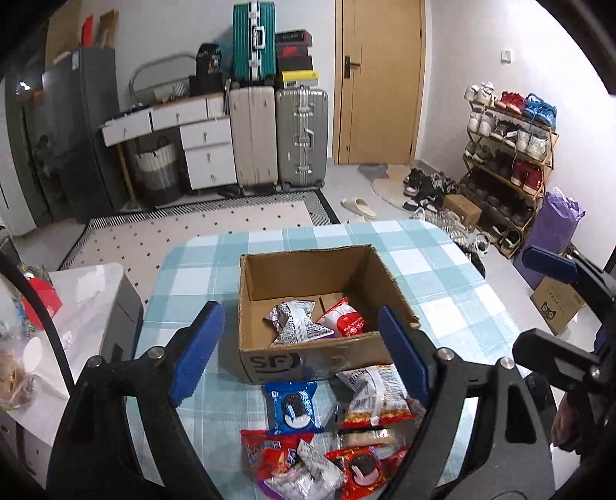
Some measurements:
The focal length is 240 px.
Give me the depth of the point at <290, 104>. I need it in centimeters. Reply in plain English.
The point at <290, 104> appears at a camera distance of 162.2 centimeters.
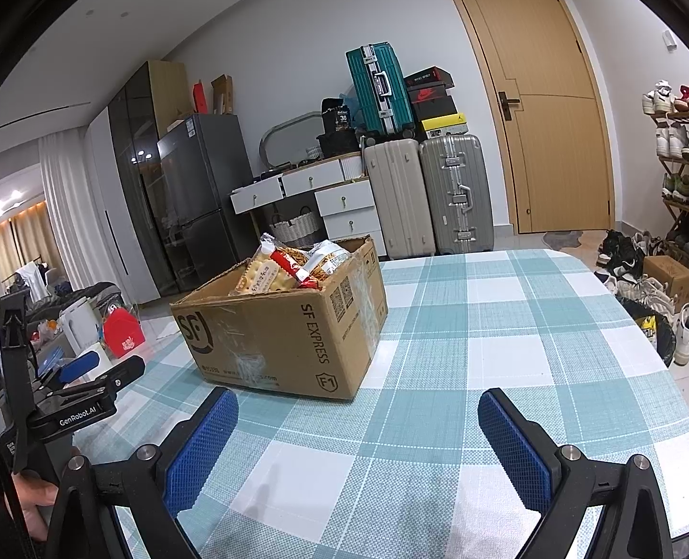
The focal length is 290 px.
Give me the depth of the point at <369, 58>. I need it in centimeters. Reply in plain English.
The point at <369, 58> appears at a camera distance of 162.2 centimeters.
